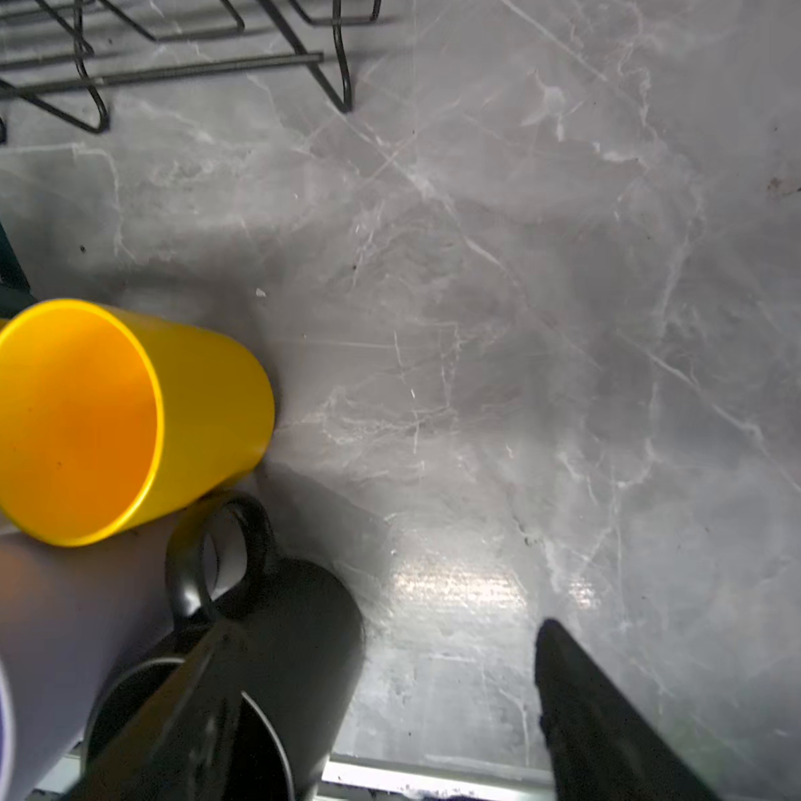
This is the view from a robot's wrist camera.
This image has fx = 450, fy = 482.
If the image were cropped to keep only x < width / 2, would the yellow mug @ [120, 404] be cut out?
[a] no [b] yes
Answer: [a] no
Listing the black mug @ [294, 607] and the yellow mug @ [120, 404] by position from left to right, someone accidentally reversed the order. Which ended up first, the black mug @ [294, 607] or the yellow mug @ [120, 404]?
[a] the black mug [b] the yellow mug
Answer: [a] the black mug
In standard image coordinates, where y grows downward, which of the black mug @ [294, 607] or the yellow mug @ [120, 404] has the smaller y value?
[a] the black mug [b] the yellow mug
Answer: [b] the yellow mug
